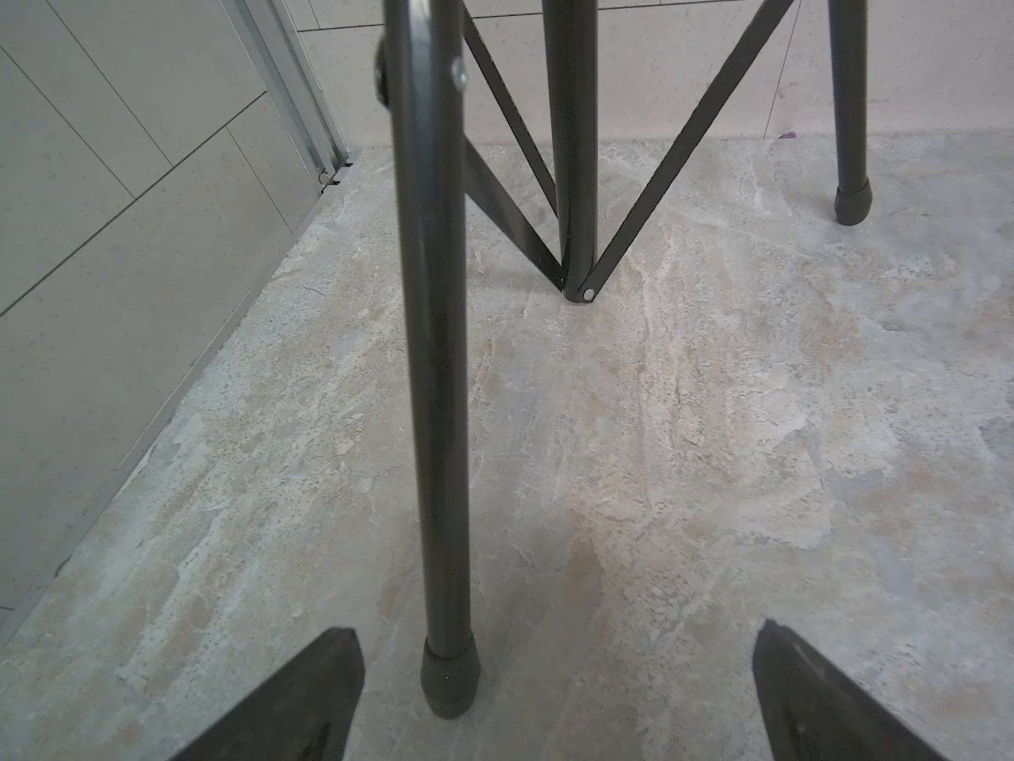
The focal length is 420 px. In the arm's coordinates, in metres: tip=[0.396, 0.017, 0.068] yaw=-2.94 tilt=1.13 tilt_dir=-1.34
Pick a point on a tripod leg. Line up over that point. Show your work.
Tripod leg: at (426, 77)
Going straight down, the gripper lands at: (574, 676)
Error right in the picture ≈ -0.014 m
Error up in the picture ≈ 0.061 m
Picture right, in the arm's axes = (cos(yaw), sin(yaw)) = (cos(-2.94), sin(-2.94)) = (-0.980, -0.200)
Picture up, in the arm's axes = (-sin(yaw), cos(yaw)) = (0.200, -0.980)
Move = error right × picture right + error up × picture up = -0.014 × (-0.980, -0.200) + 0.061 × (0.200, -0.980) = (0.026, -0.057) m
Goal = tip + move = (0.396, 0.017) + (0.026, -0.057) = (0.422, -0.040) m
Distance to move = √(0.026² + (-0.057)²) = 0.063 m
Lined up before the move (within 0.02 m)? 0.063 ≥ 0.02, so no
